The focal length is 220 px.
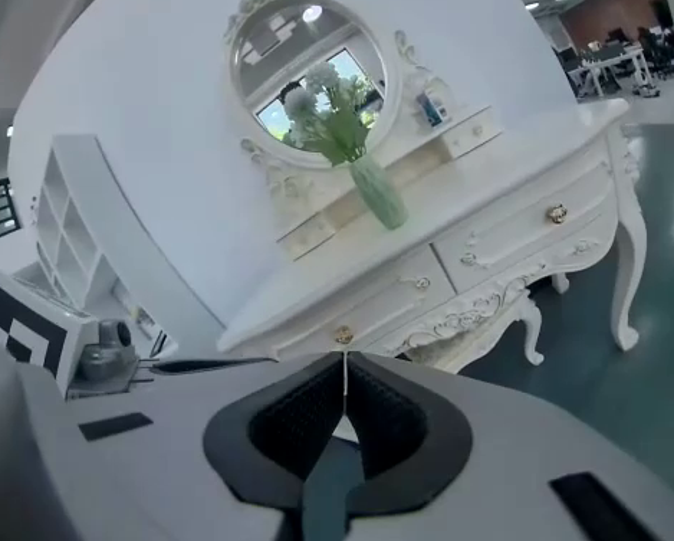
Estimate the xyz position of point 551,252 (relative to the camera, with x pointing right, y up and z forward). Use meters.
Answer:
(0.366, 0.020, 0.277)

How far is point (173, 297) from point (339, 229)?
821 millimetres

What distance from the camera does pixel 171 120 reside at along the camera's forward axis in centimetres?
61.0

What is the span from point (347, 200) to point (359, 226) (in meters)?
0.107

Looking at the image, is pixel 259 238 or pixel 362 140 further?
pixel 259 238

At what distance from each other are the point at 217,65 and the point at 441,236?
2.906 feet

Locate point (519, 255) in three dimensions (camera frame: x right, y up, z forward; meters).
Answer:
(0.303, 0.017, 0.295)

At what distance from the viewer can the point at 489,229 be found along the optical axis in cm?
28.4

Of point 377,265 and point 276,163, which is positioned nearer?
point 377,265

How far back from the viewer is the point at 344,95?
0.270 metres

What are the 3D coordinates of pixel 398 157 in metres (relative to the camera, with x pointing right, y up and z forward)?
(0.158, 0.290, 0.501)

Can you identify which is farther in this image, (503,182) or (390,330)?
(390,330)

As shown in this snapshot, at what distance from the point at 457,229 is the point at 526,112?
0.668 meters

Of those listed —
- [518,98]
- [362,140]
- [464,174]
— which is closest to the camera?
[362,140]

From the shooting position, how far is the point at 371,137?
0.557 metres

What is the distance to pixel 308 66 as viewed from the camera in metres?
0.513

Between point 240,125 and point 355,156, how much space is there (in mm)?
518

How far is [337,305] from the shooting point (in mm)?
363

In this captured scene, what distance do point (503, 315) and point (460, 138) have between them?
469 mm

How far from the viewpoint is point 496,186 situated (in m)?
0.244

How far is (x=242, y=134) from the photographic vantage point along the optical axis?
1.948 feet

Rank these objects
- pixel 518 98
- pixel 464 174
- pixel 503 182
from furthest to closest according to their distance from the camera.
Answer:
pixel 518 98, pixel 464 174, pixel 503 182

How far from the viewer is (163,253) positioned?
2.930ft
